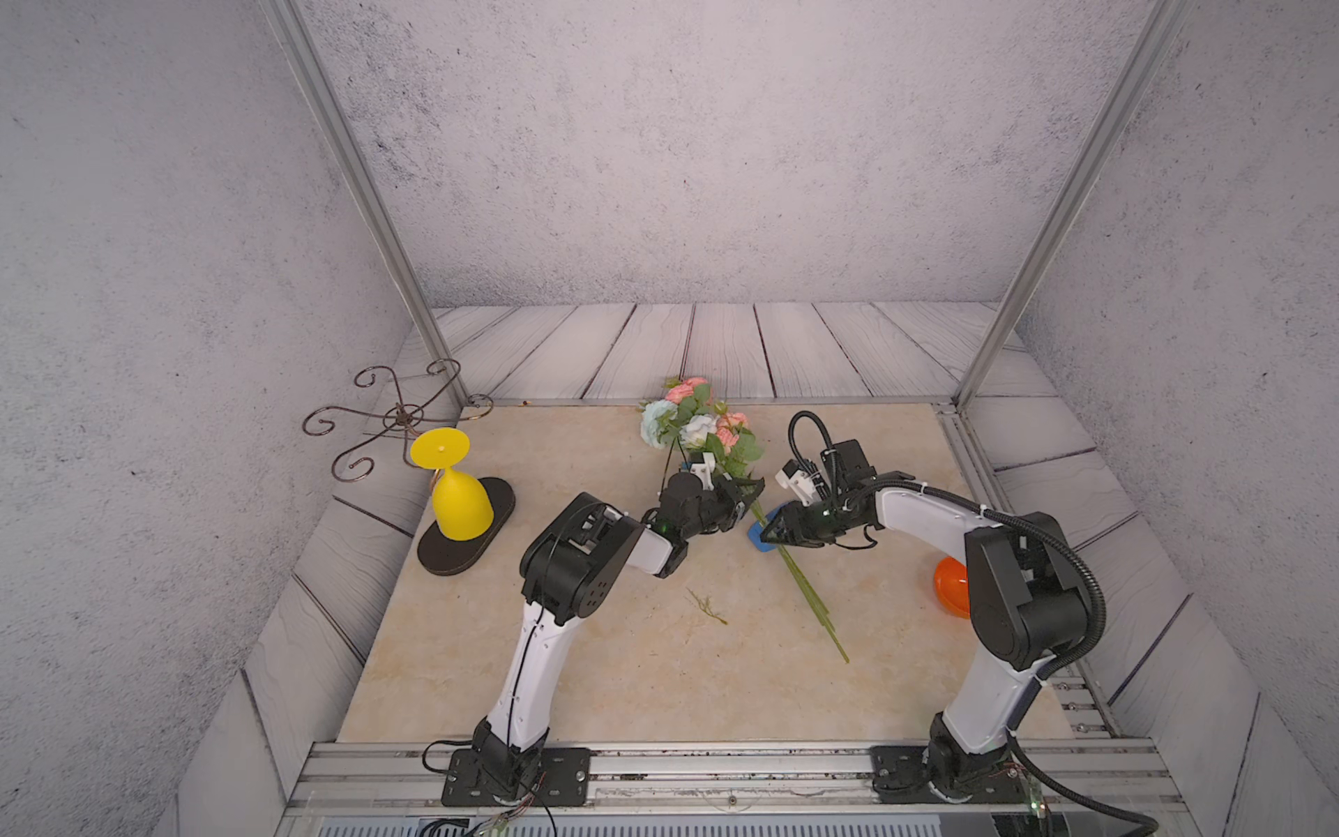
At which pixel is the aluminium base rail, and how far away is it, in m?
(739, 779), 0.759 m
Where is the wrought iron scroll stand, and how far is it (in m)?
(399, 416), 0.769 m
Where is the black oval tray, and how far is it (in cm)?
(438, 554), 96.0 cm
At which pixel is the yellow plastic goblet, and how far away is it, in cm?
(464, 513), 76.8 cm
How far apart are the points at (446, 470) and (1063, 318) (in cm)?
106.9
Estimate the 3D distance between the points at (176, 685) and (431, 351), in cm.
72.0
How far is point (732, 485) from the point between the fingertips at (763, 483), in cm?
7.4
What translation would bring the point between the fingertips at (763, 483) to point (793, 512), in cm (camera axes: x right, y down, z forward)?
2.8, 3.5, -13.0
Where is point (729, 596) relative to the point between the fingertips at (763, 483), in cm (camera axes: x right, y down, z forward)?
-6.6, 19.7, -3.8
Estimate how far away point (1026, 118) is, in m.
0.826
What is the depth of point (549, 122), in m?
0.831
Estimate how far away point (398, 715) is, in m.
0.811
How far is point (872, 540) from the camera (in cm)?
79.1
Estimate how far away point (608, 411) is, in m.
1.237
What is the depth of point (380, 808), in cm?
73.0
